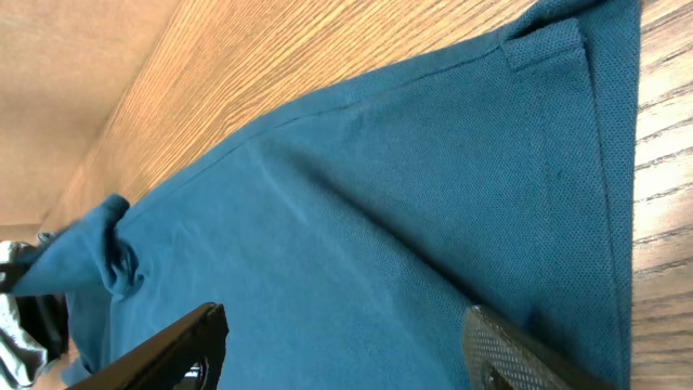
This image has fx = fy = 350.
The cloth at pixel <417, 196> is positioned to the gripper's right.
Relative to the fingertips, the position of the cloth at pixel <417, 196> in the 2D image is higher.
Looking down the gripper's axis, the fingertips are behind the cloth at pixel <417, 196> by 8.4 cm.
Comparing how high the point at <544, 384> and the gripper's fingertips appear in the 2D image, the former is lower.
